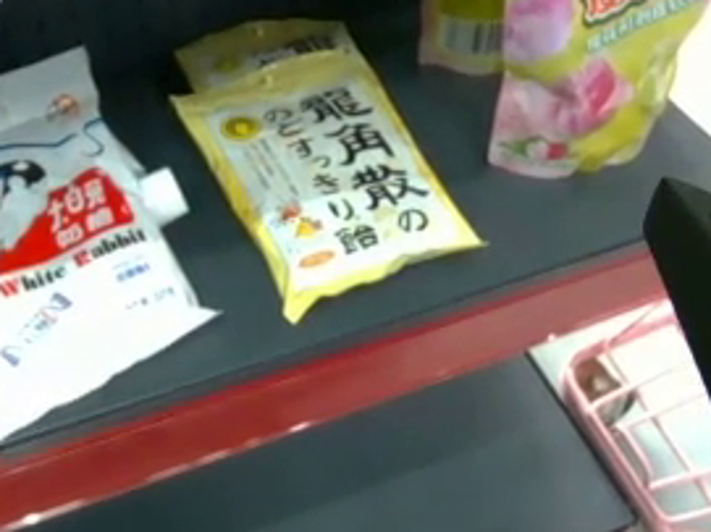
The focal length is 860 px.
Is the surface at 111,423 less than 70 centimeters away from where the picture was taken? Yes
Is the surface at 667,32 less than 90 centimeters away from where the picture was taken? Yes
Is the surface at 463,150 less than 26 centimeters away from where the picture was taken? No
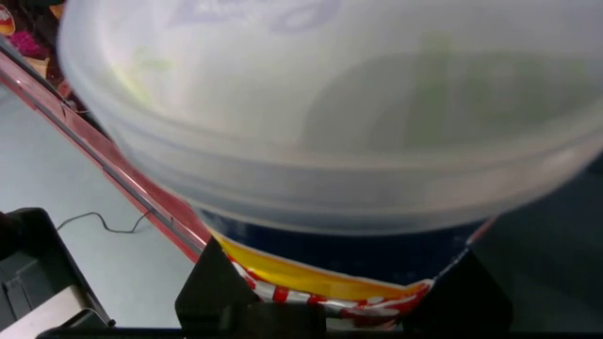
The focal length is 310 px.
Is the surface at 499,236 less than 20 centimeters away from where the picture was taken? No
Is the surface at 553,214 less than 20 centimeters away from where the picture was taken? No
Is the surface at 546,280 less than 18 centimeters away from where the picture was taken? No
